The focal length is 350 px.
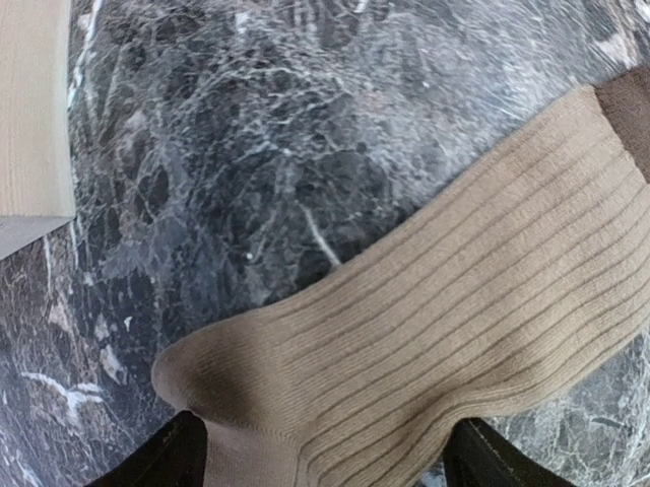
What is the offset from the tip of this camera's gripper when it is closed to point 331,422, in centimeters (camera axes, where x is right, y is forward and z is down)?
(0.2, 0.2, -0.1)

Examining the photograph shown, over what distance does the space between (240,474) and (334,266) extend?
82mm

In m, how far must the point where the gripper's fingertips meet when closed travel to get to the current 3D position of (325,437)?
0.005

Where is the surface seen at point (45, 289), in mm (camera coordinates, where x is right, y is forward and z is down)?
(-122, 123, 20)

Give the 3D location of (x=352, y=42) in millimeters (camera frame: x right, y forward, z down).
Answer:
(11, 95, -62)

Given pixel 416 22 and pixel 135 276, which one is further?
pixel 135 276

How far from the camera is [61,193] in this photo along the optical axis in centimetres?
10.9

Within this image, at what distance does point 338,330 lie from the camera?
0.094 m

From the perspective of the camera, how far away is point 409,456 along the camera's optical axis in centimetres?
9.1

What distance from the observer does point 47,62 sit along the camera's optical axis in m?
0.105

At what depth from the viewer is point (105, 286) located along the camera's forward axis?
0.378 ft

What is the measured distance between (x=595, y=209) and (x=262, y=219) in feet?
0.339

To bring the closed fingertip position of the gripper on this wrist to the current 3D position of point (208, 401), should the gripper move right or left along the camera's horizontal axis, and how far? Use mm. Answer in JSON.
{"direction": "left", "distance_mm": 37}

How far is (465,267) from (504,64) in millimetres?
64

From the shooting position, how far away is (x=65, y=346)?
12.2cm

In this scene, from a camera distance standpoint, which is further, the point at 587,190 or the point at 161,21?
the point at 161,21

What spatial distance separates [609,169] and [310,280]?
102mm

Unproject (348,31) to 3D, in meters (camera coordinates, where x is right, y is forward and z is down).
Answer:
(0.010, 0.095, -0.066)

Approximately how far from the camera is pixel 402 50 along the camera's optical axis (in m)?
0.092

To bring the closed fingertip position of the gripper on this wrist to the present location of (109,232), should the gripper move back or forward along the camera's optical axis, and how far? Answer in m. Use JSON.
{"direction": "forward", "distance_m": 0.021}

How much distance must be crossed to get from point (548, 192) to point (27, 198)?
170 millimetres

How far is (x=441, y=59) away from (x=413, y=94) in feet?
0.051

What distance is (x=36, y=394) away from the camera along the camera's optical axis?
0.429ft

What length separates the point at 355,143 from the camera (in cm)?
9.6
